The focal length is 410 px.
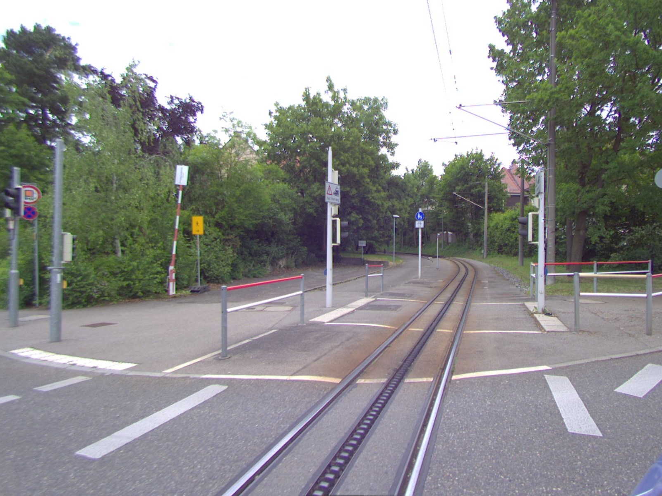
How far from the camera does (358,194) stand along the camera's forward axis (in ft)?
93.7

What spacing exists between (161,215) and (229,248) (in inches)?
171

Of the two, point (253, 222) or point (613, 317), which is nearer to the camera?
point (613, 317)

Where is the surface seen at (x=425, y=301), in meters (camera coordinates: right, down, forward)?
(2.67, 1.44, 11.43)

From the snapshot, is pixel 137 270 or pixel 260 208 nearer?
pixel 137 270

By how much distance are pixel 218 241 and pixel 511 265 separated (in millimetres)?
19912

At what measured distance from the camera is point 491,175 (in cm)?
5033

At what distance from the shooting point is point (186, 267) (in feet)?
52.3

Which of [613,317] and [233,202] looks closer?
[613,317]

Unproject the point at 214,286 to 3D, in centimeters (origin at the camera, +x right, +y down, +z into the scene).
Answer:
(-449, 143, 1618)

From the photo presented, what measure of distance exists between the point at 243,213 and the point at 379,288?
7.64 m

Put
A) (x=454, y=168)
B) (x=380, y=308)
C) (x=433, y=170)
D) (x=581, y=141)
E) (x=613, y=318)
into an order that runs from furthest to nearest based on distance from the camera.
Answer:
1. (x=433, y=170)
2. (x=454, y=168)
3. (x=581, y=141)
4. (x=380, y=308)
5. (x=613, y=318)

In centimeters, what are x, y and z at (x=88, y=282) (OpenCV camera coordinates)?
(-684, 92, 1201)

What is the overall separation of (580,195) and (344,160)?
14250 mm

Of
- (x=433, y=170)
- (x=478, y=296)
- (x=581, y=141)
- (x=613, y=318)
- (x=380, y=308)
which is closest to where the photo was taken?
(x=613, y=318)

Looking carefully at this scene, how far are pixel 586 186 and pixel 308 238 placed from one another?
68.7 ft

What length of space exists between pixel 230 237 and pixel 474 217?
40410 mm

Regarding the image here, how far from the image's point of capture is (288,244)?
27.1 metres

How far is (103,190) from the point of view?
43.0 feet

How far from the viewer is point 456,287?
15308 millimetres

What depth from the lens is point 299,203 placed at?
2712 centimetres

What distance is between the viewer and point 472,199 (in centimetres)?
5181

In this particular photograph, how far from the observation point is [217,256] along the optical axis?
18136mm
